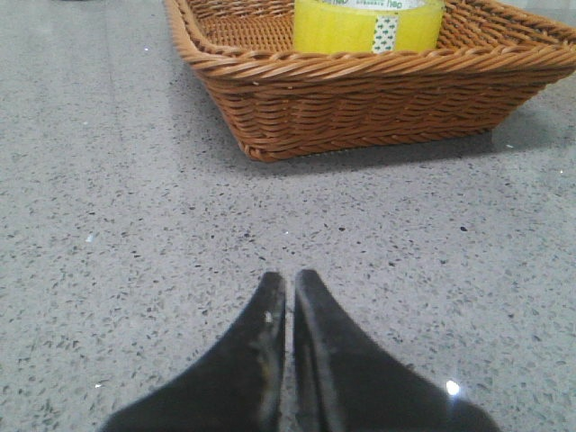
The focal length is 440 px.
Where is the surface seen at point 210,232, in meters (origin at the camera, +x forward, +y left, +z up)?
(0.205, 0.036, -0.016)

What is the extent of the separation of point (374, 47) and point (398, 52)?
88 mm

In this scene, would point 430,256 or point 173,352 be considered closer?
point 173,352

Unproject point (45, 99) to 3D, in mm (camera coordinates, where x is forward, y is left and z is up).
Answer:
(312, 169, 69)

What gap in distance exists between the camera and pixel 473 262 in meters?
0.198

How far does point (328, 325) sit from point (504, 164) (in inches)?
9.06

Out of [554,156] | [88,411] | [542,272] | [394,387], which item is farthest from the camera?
[554,156]

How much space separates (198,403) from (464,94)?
0.778 ft

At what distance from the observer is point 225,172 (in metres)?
0.247

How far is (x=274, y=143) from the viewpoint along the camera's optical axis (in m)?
0.247

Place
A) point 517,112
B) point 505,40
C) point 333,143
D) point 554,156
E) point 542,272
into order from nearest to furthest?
point 542,272 → point 333,143 → point 554,156 → point 505,40 → point 517,112

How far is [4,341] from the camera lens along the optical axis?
154 millimetres

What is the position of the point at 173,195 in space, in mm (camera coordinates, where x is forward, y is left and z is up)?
(227, 59, 1)

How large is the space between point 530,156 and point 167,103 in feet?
0.801

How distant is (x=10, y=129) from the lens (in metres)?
0.274

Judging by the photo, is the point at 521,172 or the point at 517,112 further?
the point at 517,112

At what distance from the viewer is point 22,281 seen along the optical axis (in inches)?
6.95

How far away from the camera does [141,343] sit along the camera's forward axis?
156 millimetres

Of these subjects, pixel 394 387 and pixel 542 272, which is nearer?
pixel 394 387

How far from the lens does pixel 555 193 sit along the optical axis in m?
0.248

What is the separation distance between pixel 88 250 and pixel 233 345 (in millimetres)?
139

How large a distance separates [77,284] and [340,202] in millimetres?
126

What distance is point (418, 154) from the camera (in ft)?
0.904
